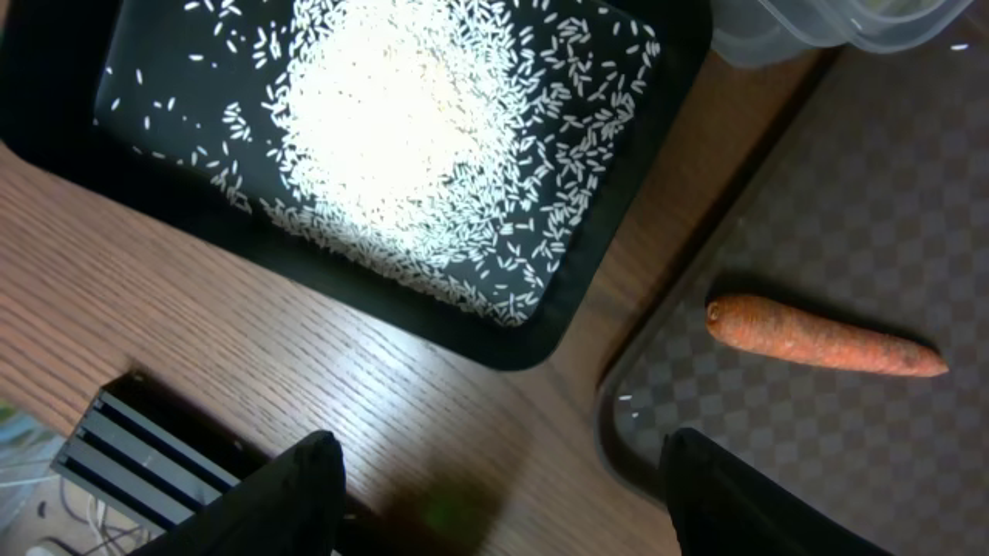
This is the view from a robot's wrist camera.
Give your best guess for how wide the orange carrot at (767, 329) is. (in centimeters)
2.2 centimeters
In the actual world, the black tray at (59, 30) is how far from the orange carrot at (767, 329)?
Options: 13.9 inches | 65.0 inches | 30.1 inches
13.9 inches
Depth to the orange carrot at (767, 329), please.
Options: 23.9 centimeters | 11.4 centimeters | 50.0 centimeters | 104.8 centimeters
23.9 centimeters
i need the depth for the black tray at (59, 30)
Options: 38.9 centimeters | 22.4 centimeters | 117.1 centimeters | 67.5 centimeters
22.4 centimeters
